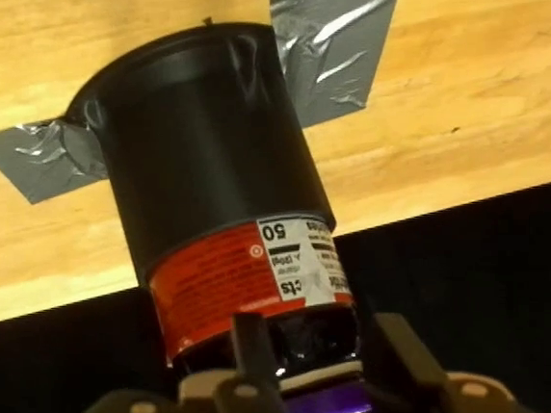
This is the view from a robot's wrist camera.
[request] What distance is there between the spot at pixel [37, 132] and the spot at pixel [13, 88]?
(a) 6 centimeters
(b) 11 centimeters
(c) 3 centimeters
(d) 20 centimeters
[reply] c
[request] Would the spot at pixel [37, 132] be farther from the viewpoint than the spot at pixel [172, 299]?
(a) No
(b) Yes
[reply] b
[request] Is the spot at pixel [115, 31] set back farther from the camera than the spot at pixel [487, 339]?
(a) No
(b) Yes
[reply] a
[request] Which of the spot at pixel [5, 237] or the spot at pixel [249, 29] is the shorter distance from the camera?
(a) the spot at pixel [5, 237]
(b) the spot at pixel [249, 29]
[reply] b
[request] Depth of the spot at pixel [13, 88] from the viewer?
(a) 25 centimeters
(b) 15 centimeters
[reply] a
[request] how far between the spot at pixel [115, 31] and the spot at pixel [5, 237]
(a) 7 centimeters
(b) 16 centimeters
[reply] b
